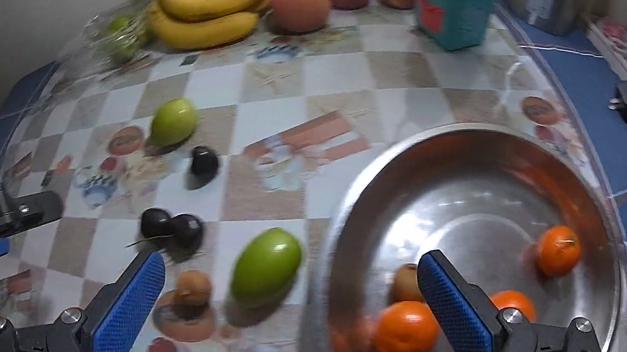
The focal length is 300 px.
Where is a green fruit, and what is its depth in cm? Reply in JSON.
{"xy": [266, 273], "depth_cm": 16.7}
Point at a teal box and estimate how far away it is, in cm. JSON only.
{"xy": [457, 16], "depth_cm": 24.8}
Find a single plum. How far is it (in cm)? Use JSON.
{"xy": [204, 164], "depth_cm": 23.5}
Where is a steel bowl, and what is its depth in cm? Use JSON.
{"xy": [543, 182], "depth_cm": 17.5}
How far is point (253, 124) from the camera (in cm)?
27.3
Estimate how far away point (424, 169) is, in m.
0.202
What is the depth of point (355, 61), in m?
0.296
